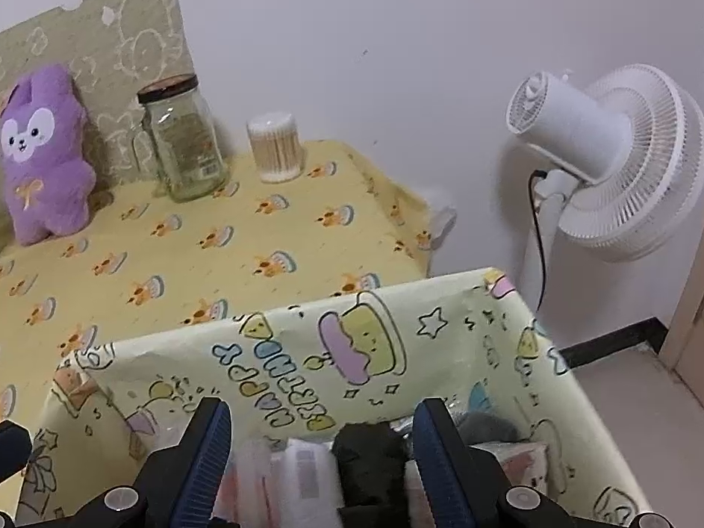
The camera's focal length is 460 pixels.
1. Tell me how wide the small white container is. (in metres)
0.055 m
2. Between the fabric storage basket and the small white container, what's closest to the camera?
The fabric storage basket
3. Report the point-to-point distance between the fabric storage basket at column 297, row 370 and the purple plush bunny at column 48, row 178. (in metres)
0.458 m
